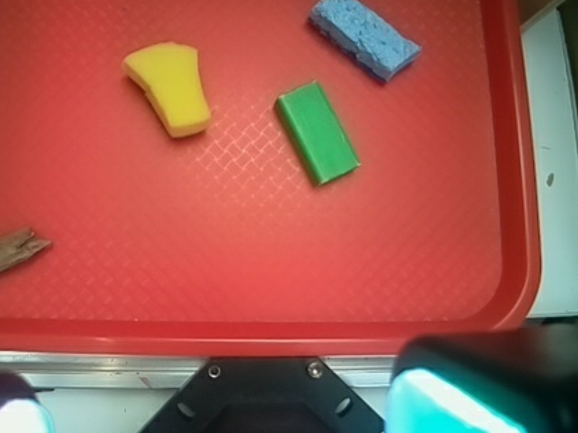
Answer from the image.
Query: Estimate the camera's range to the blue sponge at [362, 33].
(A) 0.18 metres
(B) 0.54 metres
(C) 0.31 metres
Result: C
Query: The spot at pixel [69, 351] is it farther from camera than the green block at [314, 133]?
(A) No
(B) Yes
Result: A
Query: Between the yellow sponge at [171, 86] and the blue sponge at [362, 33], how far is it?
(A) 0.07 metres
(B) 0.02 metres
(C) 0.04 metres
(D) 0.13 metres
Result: D
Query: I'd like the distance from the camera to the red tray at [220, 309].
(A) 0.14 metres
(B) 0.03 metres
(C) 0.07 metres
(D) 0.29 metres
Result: D
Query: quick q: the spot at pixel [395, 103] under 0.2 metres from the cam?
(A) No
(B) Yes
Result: A
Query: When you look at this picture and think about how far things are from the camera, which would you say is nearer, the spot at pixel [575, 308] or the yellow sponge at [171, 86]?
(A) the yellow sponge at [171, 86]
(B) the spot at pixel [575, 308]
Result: A
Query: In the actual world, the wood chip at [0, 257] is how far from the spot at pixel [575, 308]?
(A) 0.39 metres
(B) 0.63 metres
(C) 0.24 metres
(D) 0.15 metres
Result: A
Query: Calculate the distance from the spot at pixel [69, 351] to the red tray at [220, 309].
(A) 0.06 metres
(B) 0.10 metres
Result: B
